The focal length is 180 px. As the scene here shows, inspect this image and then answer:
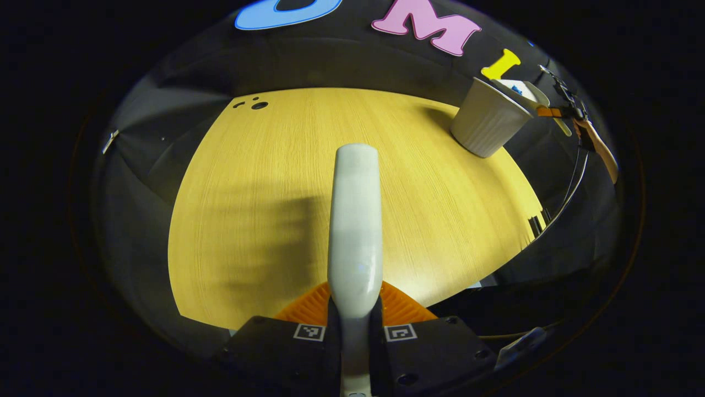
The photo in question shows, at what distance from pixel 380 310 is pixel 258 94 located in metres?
0.749

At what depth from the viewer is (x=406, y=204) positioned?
0.304m

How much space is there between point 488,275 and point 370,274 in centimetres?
32.7

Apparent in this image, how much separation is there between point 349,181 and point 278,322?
114 millimetres

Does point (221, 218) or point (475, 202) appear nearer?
point (221, 218)

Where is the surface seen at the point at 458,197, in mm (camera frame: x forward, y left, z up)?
(333, -230, 10)

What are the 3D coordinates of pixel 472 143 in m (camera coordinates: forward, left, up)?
(0.402, -0.350, 0.192)

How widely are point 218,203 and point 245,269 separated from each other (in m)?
0.143

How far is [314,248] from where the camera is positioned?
0.241 meters

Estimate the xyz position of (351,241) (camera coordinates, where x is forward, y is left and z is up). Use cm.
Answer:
(11.0, 0.1, -2.9)

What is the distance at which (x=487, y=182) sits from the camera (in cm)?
38.1

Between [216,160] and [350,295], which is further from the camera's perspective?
[216,160]

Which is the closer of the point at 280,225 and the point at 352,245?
the point at 352,245

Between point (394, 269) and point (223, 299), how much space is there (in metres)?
0.272

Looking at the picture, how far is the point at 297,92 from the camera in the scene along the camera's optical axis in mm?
482

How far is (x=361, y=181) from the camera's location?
128mm

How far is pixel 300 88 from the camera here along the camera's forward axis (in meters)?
0.502

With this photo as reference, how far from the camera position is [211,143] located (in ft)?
1.042

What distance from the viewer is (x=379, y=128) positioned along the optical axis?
16.19 inches

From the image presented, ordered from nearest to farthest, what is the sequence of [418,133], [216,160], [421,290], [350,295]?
[350,295]
[421,290]
[216,160]
[418,133]

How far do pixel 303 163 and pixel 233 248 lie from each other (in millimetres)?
213

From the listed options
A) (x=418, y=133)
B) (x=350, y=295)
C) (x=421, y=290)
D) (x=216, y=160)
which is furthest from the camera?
(x=418, y=133)

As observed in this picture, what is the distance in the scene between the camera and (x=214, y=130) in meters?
0.343
